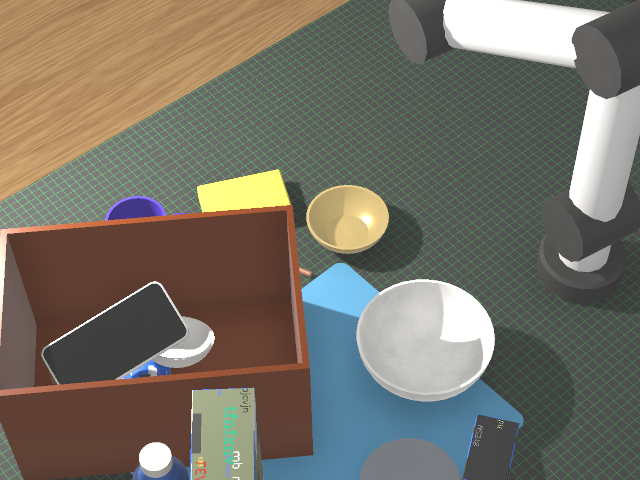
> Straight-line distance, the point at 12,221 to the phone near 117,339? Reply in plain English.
Measured point to point, the point at 12,221 and the phone near 117,339 are 0.31m apart.
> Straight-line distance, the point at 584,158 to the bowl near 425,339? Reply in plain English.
Measured point to point, the point at 584,158 and the bowl near 425,339 are 0.27m apart.
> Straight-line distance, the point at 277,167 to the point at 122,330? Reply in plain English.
Measured point to point, the point at 277,167 and the point at 122,330 are 0.36m apart.
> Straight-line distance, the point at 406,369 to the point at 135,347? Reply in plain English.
Measured point to point, the point at 406,369 and the point at 135,347 are 0.30m apart.
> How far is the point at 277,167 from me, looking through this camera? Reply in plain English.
From where the picture was taken, the point at 277,167 is about 1.65m away.
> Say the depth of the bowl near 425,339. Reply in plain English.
From where the picture was taken, the bowl near 425,339 is about 1.48m away.
